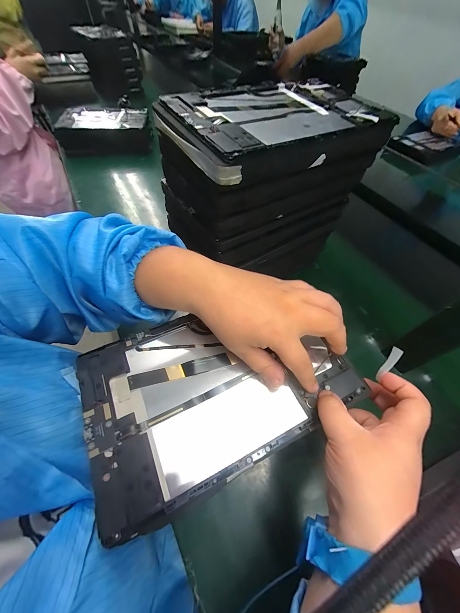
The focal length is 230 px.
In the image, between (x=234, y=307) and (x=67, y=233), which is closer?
(x=234, y=307)

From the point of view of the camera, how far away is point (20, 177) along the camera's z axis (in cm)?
89.5

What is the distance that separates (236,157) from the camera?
191 millimetres

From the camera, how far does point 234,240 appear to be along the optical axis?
0.265 m

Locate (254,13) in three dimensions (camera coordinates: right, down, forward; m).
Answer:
(0.175, -2.026, 1.619)

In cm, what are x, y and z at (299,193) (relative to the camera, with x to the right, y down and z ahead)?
(8.3, -13.2, 27.1)

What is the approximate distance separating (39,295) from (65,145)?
66.7cm

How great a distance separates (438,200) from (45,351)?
1.480 metres

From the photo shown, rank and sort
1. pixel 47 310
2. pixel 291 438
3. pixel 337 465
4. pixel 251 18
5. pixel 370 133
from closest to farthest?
pixel 337 465, pixel 291 438, pixel 47 310, pixel 370 133, pixel 251 18

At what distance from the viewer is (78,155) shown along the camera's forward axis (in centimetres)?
65.4

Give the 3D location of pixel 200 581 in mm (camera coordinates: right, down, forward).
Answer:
(-28, 262, 212)

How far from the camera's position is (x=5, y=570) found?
0.416 feet

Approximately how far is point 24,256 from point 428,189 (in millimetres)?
1413

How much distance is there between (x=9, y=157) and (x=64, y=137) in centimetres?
40.9

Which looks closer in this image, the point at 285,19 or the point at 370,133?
the point at 370,133

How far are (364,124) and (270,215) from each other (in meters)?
0.135

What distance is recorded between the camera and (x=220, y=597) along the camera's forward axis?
0.208 meters

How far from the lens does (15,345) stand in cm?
17.8

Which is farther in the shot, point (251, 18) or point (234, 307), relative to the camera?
point (251, 18)

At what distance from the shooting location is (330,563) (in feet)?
0.448

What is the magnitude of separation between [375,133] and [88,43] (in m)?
0.978

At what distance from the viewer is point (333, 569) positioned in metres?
0.133

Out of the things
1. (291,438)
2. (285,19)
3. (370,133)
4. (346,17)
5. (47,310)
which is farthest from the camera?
(285,19)
